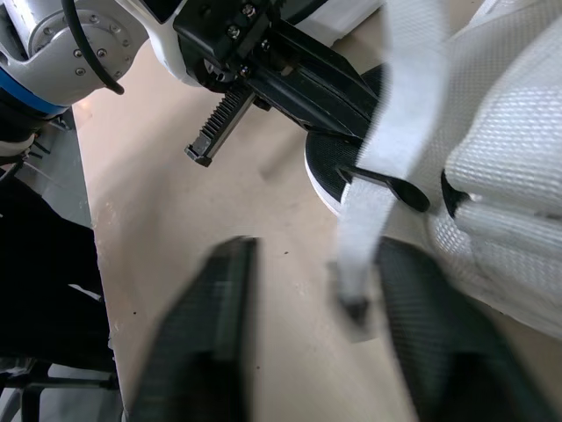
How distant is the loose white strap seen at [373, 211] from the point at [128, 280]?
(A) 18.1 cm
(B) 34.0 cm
(A)
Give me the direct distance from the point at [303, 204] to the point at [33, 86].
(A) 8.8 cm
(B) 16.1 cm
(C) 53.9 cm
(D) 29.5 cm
(B)
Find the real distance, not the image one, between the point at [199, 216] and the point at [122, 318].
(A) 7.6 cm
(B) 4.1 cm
(A)
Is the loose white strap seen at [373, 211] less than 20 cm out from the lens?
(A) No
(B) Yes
(B)
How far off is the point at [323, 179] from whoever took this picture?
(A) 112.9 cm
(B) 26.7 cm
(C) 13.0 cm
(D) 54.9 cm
(C)
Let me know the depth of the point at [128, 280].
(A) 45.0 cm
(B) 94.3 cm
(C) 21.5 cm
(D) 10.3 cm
(C)
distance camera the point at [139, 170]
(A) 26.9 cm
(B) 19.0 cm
(A)
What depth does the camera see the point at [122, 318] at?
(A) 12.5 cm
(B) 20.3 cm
(B)
